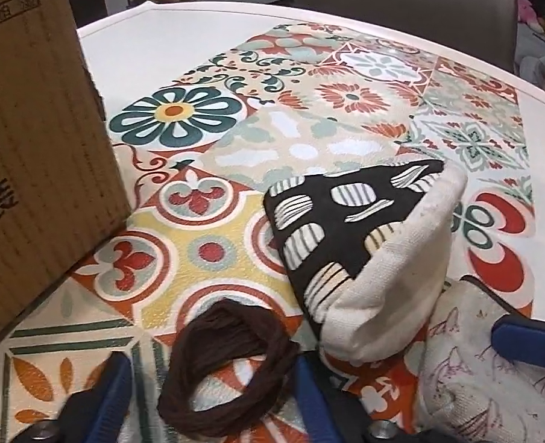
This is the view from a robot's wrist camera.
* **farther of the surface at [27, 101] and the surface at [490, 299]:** the surface at [490, 299]
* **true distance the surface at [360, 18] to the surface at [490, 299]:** 527 millimetres
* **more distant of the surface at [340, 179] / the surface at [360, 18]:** the surface at [360, 18]
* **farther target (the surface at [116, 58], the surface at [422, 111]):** the surface at [116, 58]
